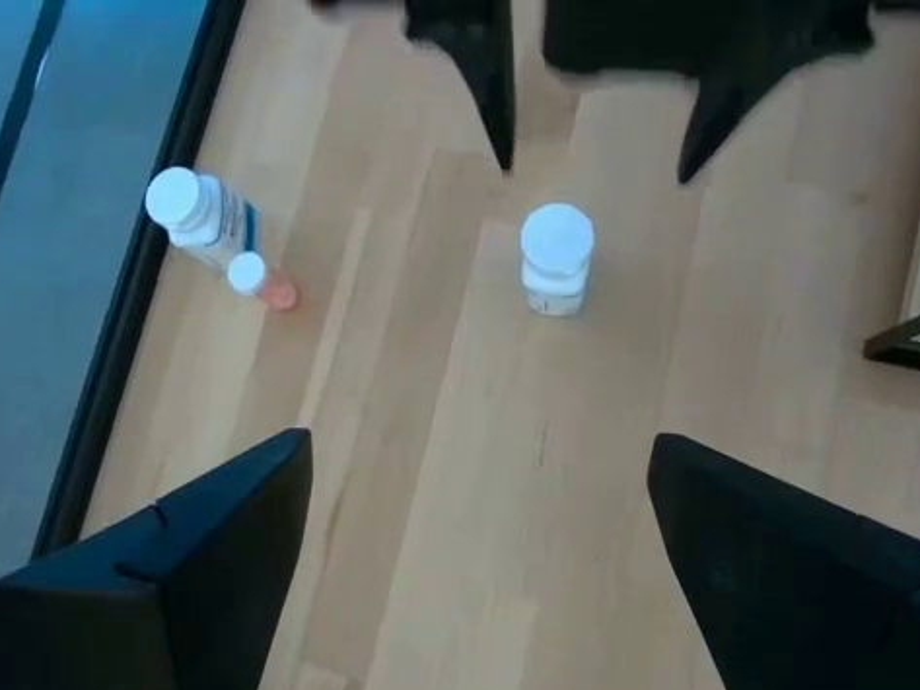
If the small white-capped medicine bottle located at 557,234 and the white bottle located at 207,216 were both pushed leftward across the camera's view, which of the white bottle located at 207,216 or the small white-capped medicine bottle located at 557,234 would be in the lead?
The white bottle

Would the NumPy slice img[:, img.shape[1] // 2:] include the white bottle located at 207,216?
No

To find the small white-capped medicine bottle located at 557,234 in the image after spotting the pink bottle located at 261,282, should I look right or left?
Right

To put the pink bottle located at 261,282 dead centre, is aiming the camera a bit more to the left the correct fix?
Yes

